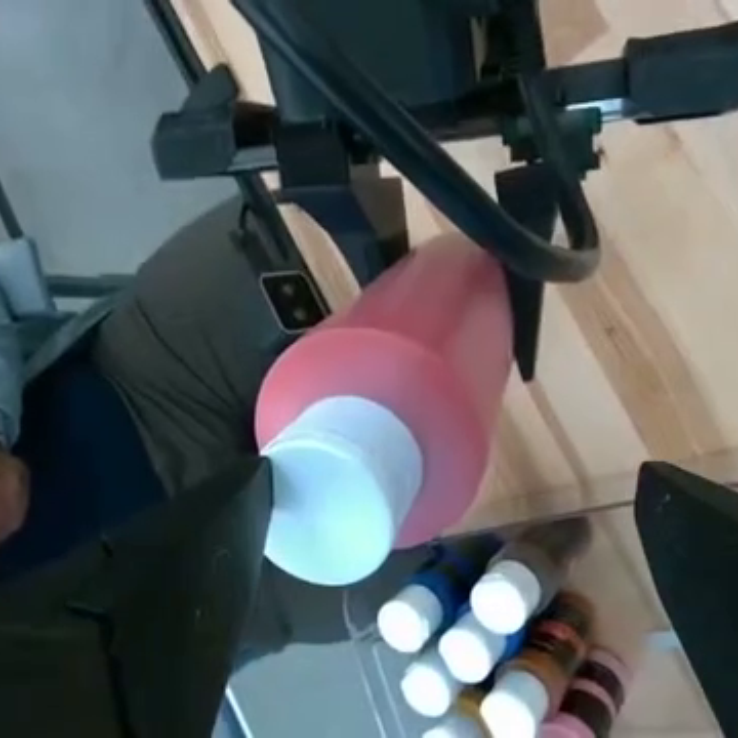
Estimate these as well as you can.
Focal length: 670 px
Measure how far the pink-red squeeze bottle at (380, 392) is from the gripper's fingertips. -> 2.3cm
